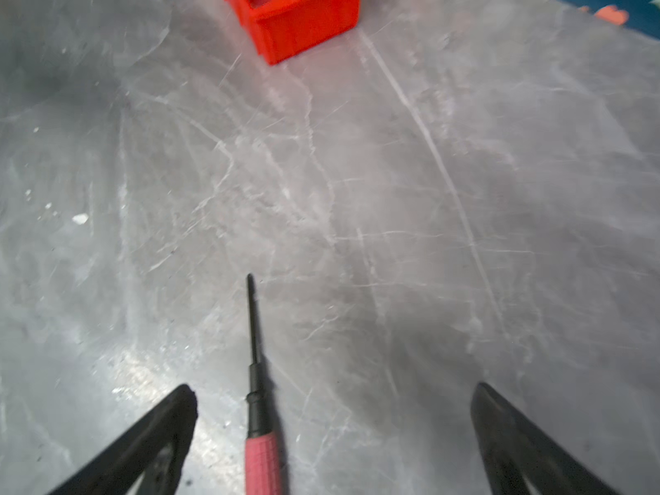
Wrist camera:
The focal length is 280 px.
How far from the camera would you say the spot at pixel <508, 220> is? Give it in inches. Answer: 10.0 in
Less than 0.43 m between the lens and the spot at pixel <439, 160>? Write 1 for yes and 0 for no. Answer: 1
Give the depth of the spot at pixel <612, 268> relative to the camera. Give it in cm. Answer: 24.2 cm
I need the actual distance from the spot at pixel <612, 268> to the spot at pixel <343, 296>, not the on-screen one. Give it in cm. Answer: 22.6 cm
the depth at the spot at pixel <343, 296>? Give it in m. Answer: 0.228 m
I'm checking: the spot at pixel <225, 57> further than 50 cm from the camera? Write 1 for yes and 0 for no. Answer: 0
